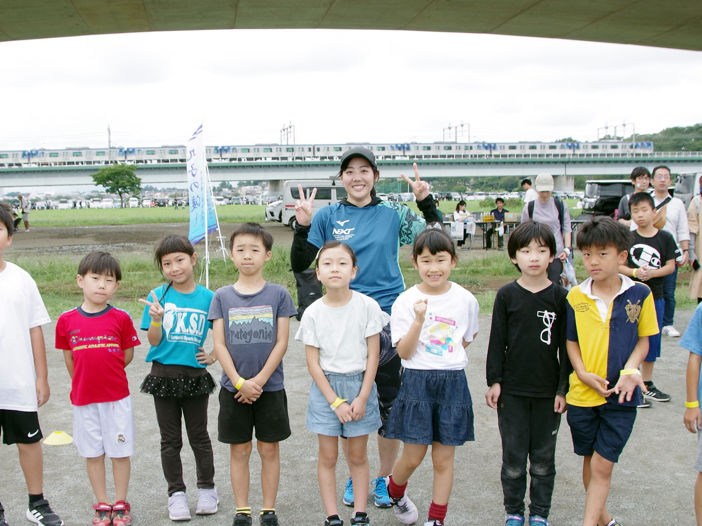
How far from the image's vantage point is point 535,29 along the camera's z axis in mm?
16717

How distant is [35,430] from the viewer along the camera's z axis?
3.57 m

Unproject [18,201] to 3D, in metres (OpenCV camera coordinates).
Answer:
(-24.41, -4.56, 46.56)

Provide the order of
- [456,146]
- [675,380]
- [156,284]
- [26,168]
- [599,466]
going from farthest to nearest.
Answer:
1. [456,146]
2. [26,168]
3. [156,284]
4. [675,380]
5. [599,466]

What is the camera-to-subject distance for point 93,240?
26.0m

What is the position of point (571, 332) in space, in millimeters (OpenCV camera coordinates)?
(1120, 362, 3647)

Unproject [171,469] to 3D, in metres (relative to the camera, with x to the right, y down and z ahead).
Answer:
(-1.05, 1.21, 3.81)

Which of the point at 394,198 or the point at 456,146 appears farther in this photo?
the point at 456,146

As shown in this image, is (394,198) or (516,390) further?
(394,198)

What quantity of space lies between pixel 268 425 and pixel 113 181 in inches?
2845

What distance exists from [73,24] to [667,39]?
47.1ft

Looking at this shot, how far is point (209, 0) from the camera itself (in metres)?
13.7

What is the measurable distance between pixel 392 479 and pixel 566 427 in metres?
2.71

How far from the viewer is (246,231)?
367 cm

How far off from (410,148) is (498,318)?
75731 mm

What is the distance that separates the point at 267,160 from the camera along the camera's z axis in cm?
6591

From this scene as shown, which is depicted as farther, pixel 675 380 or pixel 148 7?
pixel 148 7

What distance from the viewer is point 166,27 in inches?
590

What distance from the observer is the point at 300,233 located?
14.1ft

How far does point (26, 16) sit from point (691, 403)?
14359mm

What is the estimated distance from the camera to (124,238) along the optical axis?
26.3 meters

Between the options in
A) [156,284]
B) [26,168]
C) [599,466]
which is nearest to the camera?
[599,466]

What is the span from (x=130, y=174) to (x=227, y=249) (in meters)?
51.3
